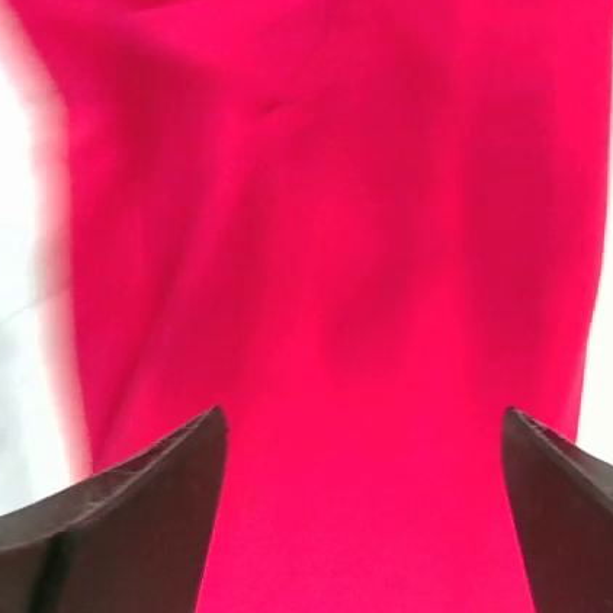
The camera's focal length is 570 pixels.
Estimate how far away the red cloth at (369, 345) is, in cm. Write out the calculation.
Physical span ≈ 19.5 cm
Edges: (77, 345), (584, 345)
Span in pixels = 584 - 77 = 507 px
Distance from the camera = focal length · physical span / span in pixels = 570 · 19.5 / 507 = 21.9 cm
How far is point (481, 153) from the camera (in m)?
0.20
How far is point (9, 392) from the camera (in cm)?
24.2
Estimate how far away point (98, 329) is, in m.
0.22
